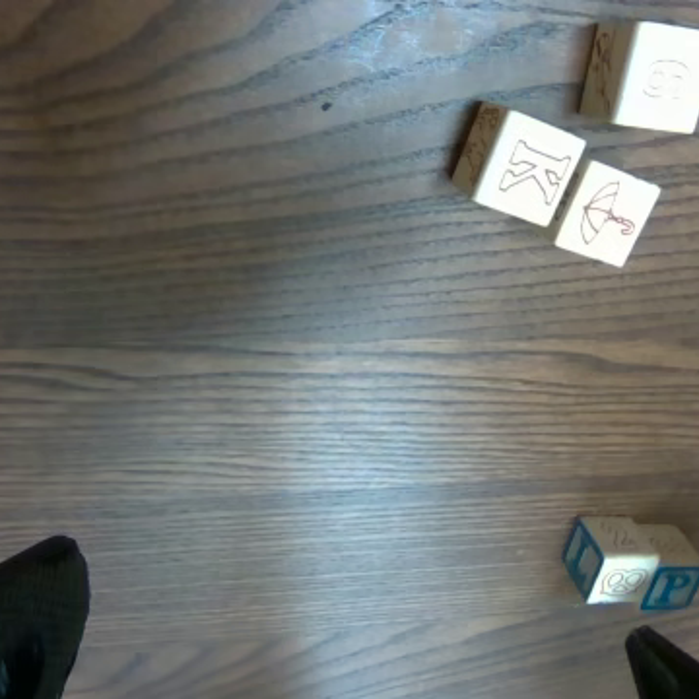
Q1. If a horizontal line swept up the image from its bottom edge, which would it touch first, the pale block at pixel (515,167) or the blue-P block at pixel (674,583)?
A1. the blue-P block

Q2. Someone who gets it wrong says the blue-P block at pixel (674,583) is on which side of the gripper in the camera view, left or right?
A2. left

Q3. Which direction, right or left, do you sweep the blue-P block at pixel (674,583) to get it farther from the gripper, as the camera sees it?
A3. right

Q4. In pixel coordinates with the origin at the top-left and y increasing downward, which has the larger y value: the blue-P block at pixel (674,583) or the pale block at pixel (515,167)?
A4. the blue-P block

